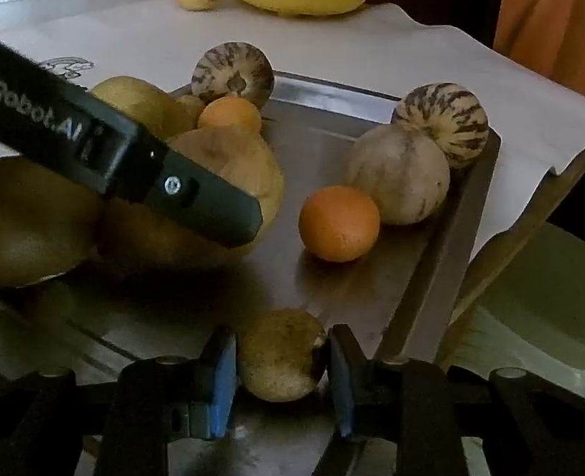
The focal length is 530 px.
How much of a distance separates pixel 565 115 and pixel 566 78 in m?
0.357

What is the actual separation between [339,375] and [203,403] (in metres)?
0.034

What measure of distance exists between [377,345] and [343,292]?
3.2 centimetres

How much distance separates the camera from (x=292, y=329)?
139mm

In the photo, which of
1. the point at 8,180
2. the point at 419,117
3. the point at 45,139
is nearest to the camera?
the point at 45,139

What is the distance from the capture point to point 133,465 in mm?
63

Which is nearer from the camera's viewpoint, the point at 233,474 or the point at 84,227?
the point at 233,474

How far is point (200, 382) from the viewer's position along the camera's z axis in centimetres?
10.1

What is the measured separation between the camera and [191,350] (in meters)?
0.182

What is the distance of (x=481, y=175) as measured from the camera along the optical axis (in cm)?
26.5

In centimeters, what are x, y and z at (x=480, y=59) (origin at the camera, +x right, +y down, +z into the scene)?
(19.7, -18.3, 51.0)

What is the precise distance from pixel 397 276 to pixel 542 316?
0.463 m

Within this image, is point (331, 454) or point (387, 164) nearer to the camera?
point (331, 454)

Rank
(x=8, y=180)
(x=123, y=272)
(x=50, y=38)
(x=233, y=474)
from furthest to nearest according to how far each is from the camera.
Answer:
(x=50, y=38) → (x=123, y=272) → (x=8, y=180) → (x=233, y=474)

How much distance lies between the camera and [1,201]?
173 mm

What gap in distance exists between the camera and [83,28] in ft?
1.565

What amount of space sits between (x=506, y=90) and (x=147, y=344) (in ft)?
1.302

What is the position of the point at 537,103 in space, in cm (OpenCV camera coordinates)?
(22.0, -11.7, 43.2)

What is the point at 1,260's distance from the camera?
0.572ft

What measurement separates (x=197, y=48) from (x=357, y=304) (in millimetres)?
331

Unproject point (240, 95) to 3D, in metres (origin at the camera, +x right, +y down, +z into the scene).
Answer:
(-0.032, -0.087, 0.321)

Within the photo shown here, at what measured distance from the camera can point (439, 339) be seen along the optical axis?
17.3 centimetres

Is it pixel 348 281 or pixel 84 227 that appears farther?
pixel 348 281
